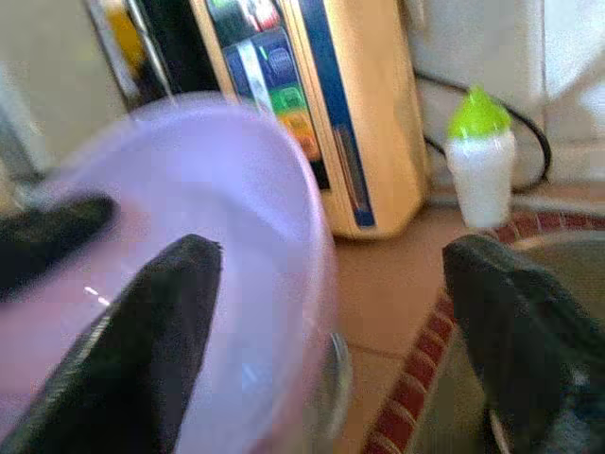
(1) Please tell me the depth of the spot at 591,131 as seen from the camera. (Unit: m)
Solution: approximately 0.35 meters
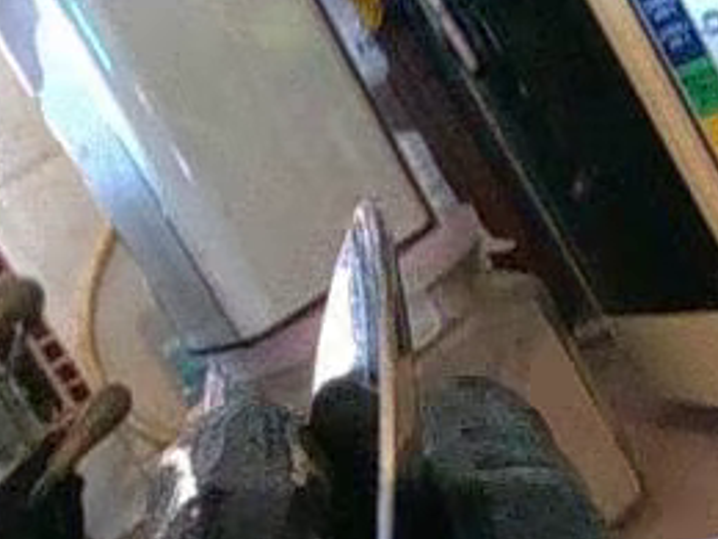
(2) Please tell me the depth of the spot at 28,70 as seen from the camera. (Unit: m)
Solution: approximately 0.43 meters
